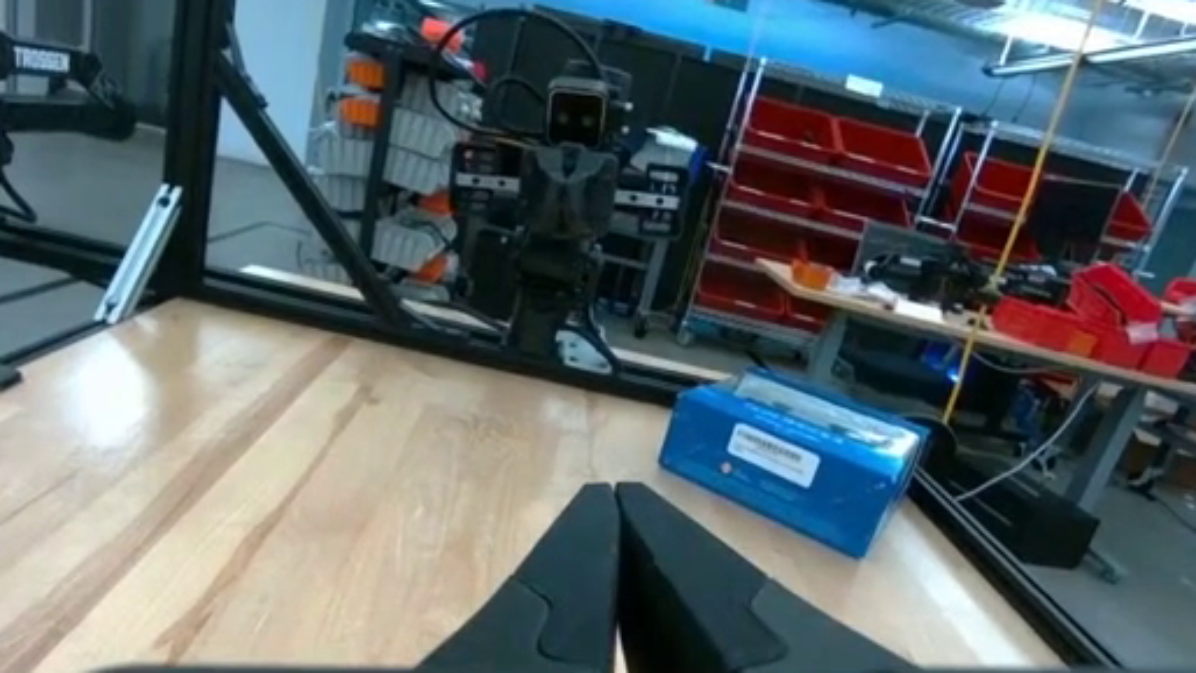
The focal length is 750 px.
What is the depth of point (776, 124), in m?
3.626
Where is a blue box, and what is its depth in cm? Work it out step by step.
Pixel: (794, 450)
Edges: (680, 396), (899, 498)
Size in pixels = √((899 − 680)² + (498 − 396)²) = 242 px
Actual size ≈ 16.8 cm
Distance from the camera = focal length × actual size / size in pixels = 750 × 16.8 / 242 = 52.1 cm
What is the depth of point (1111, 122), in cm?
449.7
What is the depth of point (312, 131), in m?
2.581
